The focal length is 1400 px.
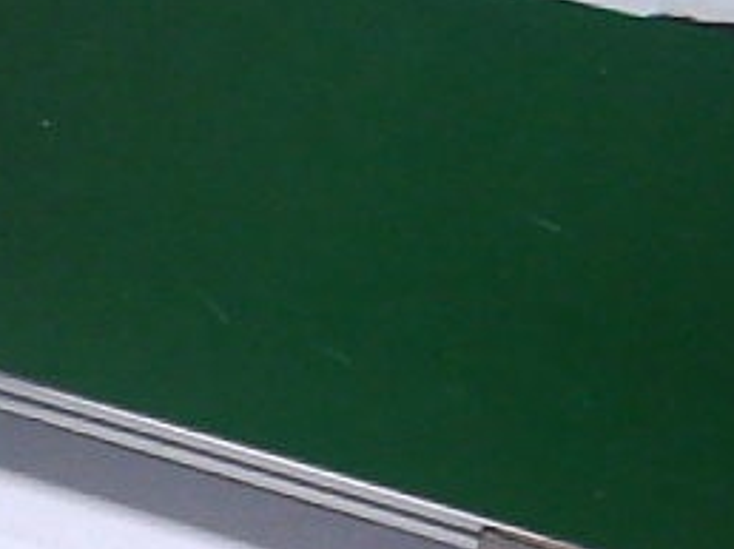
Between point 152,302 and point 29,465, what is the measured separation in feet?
0.281

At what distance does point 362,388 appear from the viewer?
1.068ft

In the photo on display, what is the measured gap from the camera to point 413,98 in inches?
14.48

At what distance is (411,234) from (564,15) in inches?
3.09

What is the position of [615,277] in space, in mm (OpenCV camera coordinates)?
(60, 1, 338)

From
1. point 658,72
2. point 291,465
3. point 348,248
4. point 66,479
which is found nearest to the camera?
point 291,465

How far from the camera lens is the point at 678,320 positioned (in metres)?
0.331

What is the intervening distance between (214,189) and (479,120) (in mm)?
70

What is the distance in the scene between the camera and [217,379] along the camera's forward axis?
32.8cm

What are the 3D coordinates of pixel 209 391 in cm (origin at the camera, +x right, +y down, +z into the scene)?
(-3.7, 2.7, 32.7)

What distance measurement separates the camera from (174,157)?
362 millimetres

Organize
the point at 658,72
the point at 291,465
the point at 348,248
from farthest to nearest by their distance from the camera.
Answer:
the point at 658,72
the point at 348,248
the point at 291,465

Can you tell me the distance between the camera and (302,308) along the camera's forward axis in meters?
0.337

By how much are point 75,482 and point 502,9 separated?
0.175m

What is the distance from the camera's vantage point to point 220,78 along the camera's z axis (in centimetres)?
37.4

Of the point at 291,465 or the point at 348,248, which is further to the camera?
the point at 348,248

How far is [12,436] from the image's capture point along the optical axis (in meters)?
0.401

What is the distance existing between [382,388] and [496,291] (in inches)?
1.48

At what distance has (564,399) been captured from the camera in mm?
322

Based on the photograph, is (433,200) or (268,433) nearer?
(268,433)

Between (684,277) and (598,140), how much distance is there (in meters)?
0.044

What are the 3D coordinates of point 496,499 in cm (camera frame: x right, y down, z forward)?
(2.9, 5.0, 31.0)

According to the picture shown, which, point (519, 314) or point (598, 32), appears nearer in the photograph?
point (519, 314)
